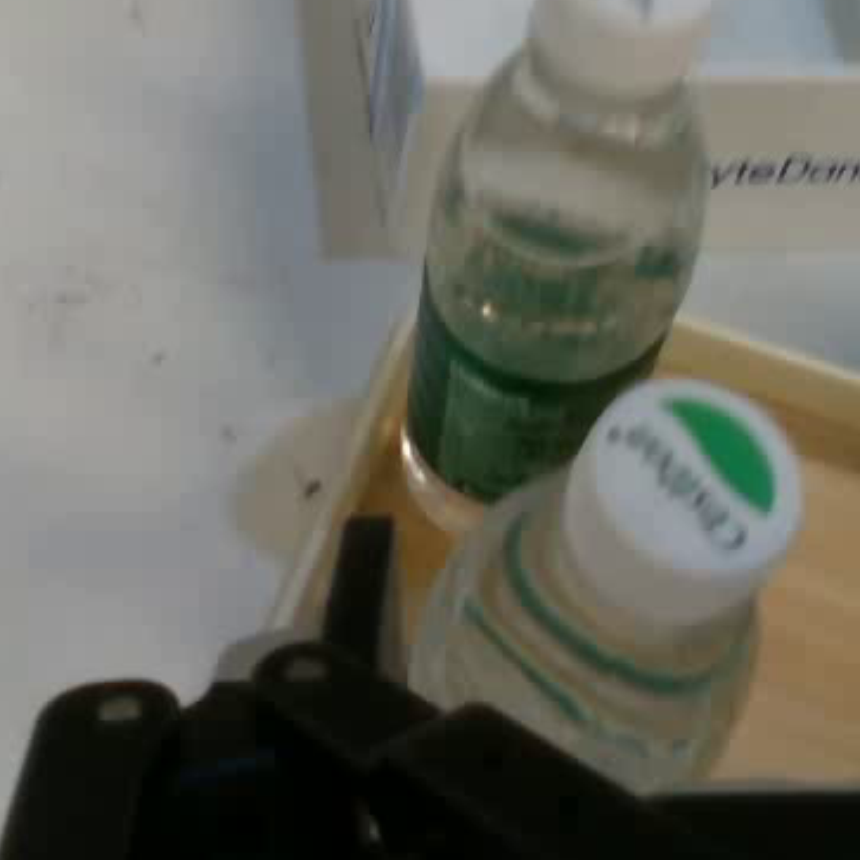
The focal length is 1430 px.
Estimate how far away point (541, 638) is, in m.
0.220
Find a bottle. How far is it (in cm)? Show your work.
Pixel: (574, 183)
Edge pixels: (437, 198), (696, 244)
Size in pixels = √((696 - 437)² + (244 - 198)²) = 263 px
Physical size ≈ 5.5 cm
Distance = focal length × physical size / size in pixels = 1430 × 5.5 / 263 = 29.9 cm
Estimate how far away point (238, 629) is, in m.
0.379
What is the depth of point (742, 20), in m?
0.538
